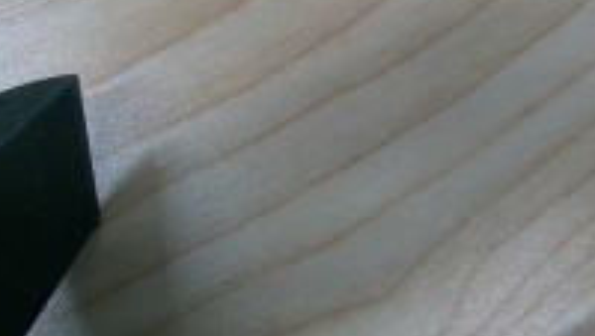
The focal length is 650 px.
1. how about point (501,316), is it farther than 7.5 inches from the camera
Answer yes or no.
no
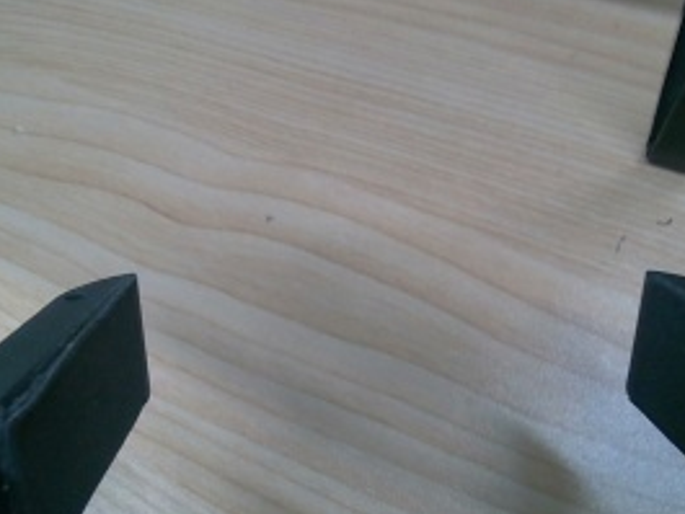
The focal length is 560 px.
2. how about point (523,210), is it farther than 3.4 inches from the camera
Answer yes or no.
yes
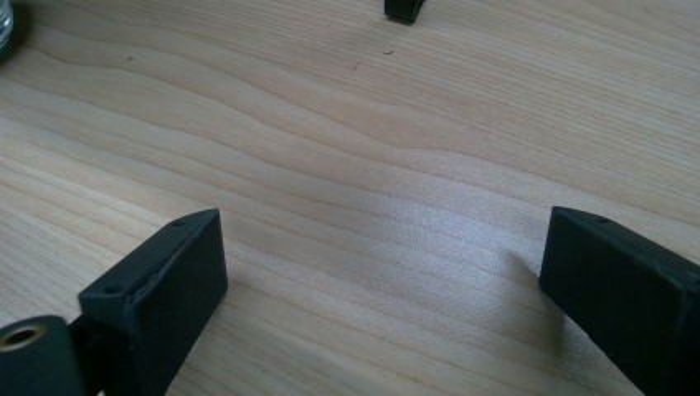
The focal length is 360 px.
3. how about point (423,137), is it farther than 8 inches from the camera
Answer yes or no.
no
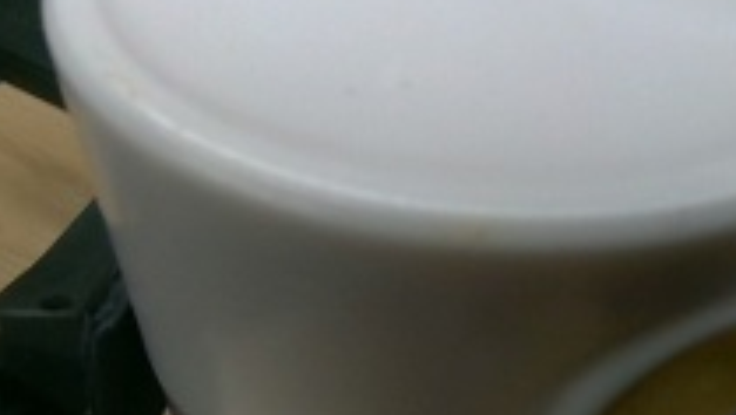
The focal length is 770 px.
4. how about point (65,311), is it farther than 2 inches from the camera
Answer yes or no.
yes
